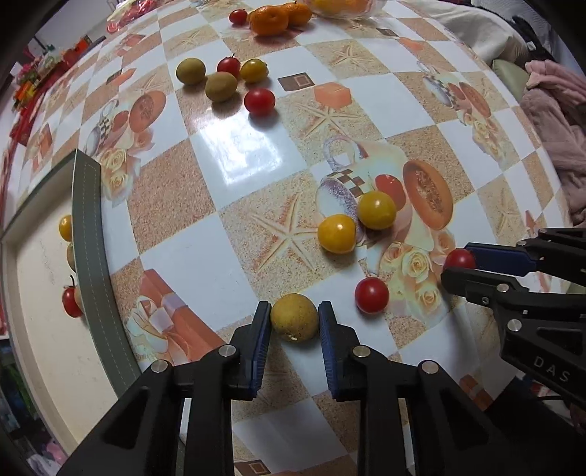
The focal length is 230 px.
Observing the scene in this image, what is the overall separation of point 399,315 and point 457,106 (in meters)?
0.214

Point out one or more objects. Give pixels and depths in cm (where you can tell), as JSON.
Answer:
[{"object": "dull yellow round fruit", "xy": [293, 323], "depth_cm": 10.7}, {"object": "loose red tomato", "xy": [371, 294], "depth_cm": 11.5}, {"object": "glass bowl", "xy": [344, 9]}, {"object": "green-rimmed tray", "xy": [87, 238]}]

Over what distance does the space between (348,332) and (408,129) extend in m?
0.156

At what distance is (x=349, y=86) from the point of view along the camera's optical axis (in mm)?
146

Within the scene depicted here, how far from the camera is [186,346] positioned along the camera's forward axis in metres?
0.124

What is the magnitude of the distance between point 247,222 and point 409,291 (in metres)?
0.111

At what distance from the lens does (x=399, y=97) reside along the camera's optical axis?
0.147m

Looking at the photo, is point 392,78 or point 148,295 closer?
point 148,295

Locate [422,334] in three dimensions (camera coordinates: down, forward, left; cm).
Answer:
(5.7, 12.8, -8.6)

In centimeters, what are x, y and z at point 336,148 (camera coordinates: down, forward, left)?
(-6.9, 13.9, -2.8)

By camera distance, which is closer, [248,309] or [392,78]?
[248,309]

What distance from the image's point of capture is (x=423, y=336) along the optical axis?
128 mm

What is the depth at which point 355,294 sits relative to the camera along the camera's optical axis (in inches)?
4.79

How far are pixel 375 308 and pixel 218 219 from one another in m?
0.105

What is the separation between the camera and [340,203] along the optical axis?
0.445ft

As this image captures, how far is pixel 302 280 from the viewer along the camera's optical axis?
0.130 meters

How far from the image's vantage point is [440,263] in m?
0.133
